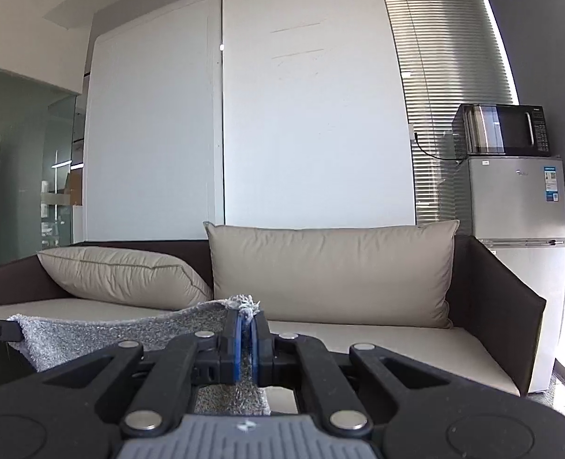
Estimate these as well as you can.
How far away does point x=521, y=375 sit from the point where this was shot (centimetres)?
58.9 centimetres
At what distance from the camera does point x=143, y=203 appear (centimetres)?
185.6 centimetres
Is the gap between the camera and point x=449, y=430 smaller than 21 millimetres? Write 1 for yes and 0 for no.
0
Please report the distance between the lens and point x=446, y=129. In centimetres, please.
179.2 centimetres
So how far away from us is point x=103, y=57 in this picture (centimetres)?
195.9 centimetres
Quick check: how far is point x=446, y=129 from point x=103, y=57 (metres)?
2.247 metres
